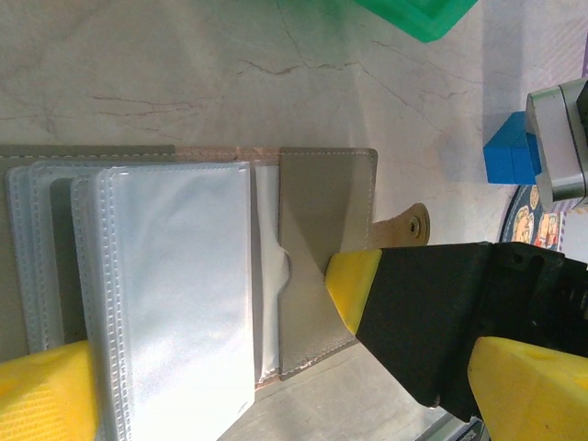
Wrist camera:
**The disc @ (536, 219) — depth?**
367 millimeters.

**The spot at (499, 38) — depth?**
268 millimeters.

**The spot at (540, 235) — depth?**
383 millimeters.

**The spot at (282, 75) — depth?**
147 millimeters.

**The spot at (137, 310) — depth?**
95 millimeters.

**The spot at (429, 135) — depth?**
222 millimeters.

